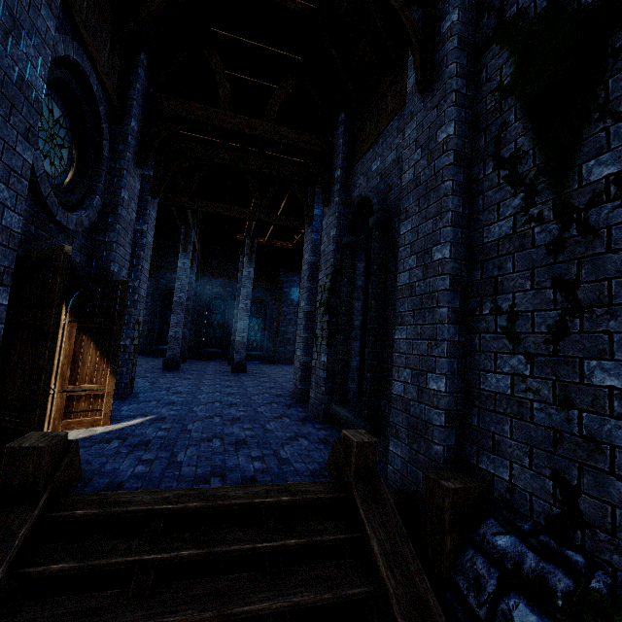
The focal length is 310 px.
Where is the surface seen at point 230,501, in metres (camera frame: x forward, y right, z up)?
(2.92, -0.75, -1.78)

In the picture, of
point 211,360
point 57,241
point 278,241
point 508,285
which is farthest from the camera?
point 278,241

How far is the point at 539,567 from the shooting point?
7.43ft

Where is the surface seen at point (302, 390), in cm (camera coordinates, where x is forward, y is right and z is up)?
(897, -24, -228)

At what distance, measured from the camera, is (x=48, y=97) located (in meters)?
4.45

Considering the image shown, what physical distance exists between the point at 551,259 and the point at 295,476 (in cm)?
375

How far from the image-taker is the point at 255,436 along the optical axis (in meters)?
5.62

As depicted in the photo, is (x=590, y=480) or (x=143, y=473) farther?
(x=143, y=473)

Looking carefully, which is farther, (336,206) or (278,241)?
(278,241)

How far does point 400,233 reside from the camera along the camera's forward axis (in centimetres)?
448

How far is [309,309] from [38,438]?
7.05m

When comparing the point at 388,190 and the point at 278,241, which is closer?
the point at 388,190

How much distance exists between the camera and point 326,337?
7152mm

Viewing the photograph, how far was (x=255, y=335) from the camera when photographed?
76.9 ft

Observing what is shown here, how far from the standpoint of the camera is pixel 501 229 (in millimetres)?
3166

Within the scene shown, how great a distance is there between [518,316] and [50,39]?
5.64 metres

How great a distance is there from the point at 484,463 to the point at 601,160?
9.16ft

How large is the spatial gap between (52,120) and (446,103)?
18.2 feet

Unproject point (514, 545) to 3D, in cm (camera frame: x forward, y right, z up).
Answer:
(248, 163, -187)

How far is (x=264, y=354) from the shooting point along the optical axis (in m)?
22.8

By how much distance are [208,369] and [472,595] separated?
571 inches

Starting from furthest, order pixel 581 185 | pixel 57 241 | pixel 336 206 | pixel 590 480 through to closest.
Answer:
pixel 336 206 > pixel 57 241 > pixel 581 185 > pixel 590 480

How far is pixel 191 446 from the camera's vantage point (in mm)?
4895
